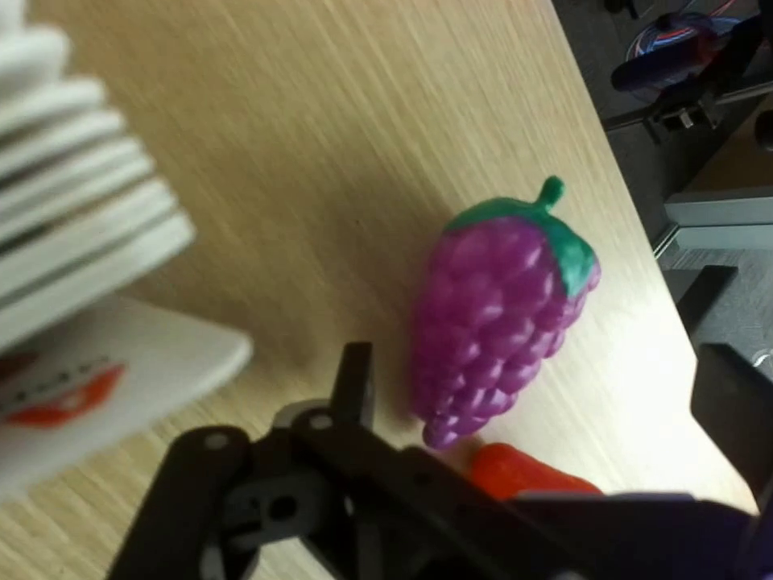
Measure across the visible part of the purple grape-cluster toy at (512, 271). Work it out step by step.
Actual span ≈ 7.8 cm
Edge pixels: (421, 418), (563, 190)
Apparent span = √((563 - 421)² + (418 - 190)²) = 269 px
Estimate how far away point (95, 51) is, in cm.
13.2
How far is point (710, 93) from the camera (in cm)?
36.5
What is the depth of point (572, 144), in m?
0.22
